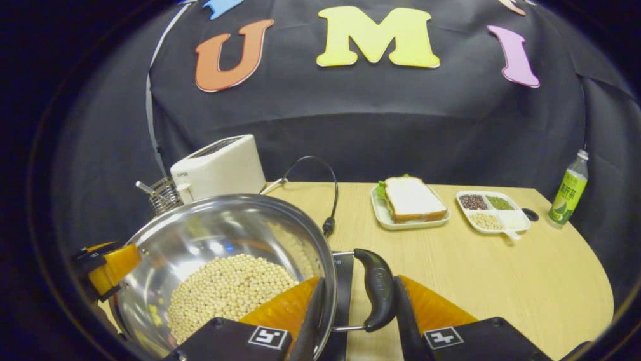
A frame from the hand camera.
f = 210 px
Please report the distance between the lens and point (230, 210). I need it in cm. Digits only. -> 25.3
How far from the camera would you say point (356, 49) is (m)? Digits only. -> 0.498
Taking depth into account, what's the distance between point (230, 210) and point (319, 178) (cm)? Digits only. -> 43.5
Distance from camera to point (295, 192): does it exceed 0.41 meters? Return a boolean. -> True
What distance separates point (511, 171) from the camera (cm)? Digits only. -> 49.8
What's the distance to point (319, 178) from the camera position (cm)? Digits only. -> 66.9
